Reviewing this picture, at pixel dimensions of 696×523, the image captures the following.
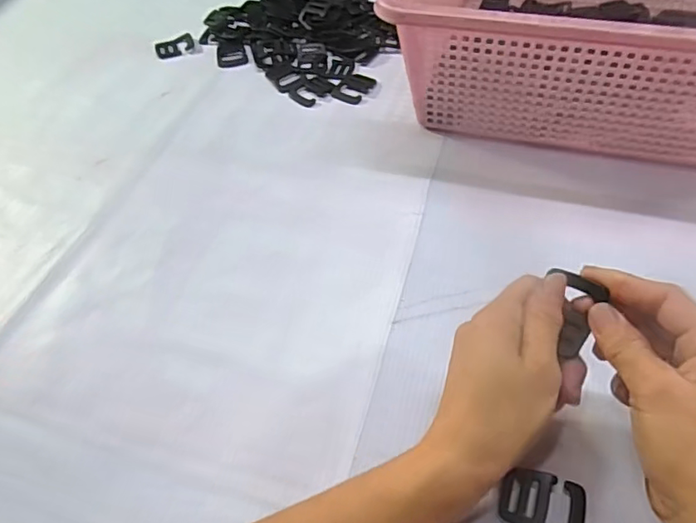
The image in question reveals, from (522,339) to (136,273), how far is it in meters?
0.29

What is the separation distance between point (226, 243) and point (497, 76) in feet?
0.81

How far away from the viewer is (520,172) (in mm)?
462

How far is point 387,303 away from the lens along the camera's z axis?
0.38 m

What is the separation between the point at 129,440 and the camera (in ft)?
1.11

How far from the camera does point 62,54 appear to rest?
60.7 cm

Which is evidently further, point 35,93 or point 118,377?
point 35,93

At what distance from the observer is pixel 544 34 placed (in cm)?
37.9

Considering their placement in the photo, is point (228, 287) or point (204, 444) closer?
point (204, 444)

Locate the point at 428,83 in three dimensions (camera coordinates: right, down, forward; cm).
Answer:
(6.8, -14.8, 45.3)

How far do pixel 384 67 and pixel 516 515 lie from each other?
0.43m

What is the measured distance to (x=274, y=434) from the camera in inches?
13.18

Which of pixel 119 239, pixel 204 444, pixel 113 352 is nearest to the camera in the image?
pixel 204 444

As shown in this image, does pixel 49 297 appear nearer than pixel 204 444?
No

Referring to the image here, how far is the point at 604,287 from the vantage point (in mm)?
284

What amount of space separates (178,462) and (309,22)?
0.48 meters

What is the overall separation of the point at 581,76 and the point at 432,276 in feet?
0.60

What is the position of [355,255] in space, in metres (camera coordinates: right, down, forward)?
(0.006, -0.004, 0.412)

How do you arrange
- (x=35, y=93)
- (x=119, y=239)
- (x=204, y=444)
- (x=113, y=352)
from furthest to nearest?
1. (x=35, y=93)
2. (x=119, y=239)
3. (x=113, y=352)
4. (x=204, y=444)

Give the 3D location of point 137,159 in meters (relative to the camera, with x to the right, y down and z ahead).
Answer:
(-0.194, -0.094, 0.507)

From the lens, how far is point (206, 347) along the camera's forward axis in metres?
0.38

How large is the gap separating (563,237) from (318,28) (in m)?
0.36

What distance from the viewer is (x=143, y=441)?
33.8 cm
